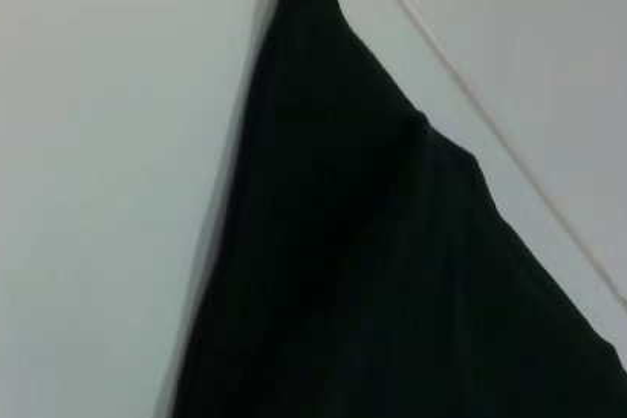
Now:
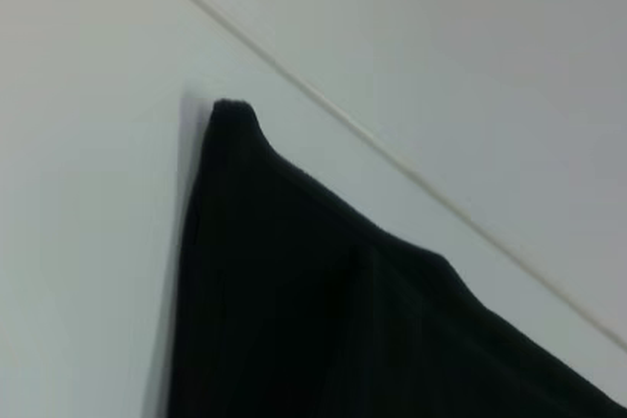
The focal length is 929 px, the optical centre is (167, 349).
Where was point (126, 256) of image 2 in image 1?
[198, 84]
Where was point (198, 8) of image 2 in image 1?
out of view
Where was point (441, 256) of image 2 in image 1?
[472, 157]
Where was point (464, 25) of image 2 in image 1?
out of view
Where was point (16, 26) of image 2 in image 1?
out of view
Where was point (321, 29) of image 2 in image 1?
out of view
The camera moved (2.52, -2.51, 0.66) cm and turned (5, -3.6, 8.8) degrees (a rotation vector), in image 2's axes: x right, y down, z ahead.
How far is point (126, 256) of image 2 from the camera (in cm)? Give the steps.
Match in image 1: (198, 84)
Lens distortion: small
Corrected for the turn = (198, 84) rotated by (-5, 3.6, -8.8) degrees = (221, 163)
Disparity in x = 221 - 126 = 95 px
Pixels from centre = 221 - 167 = 54 px
Depth = (focal length × move right - pixels from centre × move ahead) / disparity = (929 × 2.52 - 54 × 0.66) / 95 = (2341.08 - 35.64) / 95 = 2305.44 / 95 = 24.3 cm
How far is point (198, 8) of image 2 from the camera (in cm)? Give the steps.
Match in image 1: out of view, so can't triangulate
Depth by eye ≈ 29.8 cm
